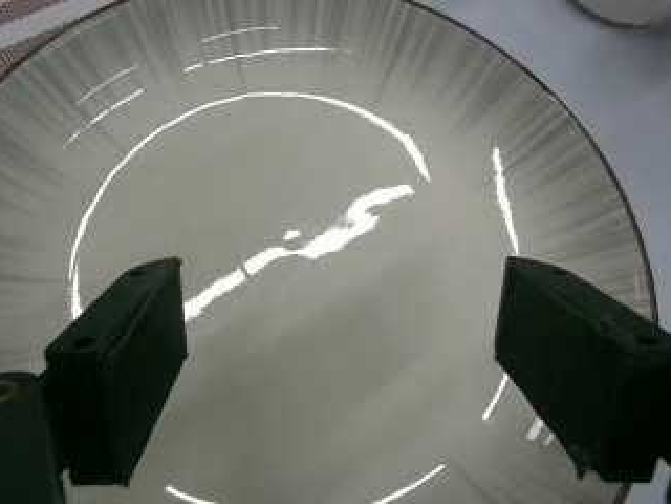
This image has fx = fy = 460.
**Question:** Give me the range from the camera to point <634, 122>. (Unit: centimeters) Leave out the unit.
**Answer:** 19.9

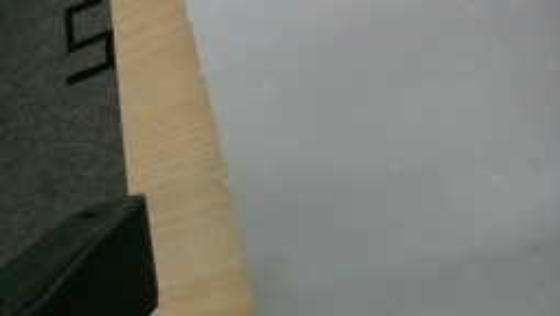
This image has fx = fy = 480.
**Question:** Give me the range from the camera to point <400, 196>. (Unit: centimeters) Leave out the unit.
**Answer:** 10.6

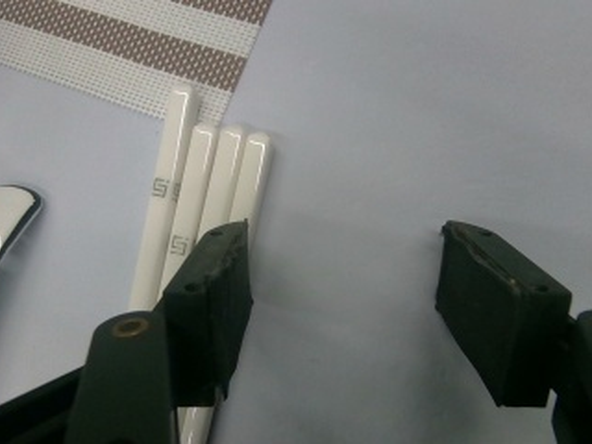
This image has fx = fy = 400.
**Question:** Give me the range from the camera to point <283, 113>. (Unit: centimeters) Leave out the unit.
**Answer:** 11.9

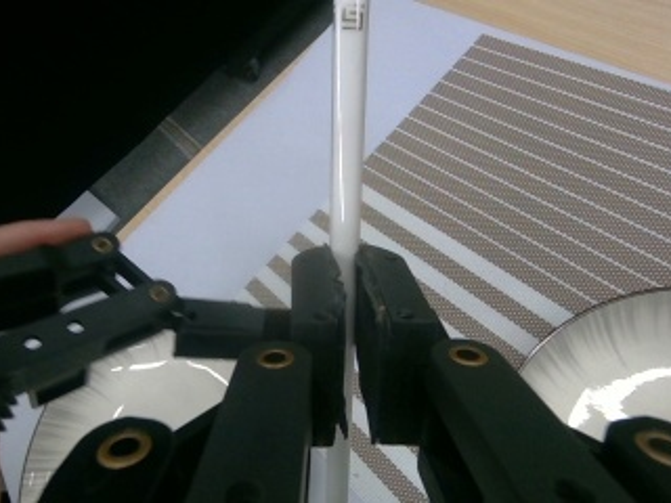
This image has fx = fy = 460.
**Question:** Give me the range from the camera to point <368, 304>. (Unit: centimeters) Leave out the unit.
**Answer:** 8.6

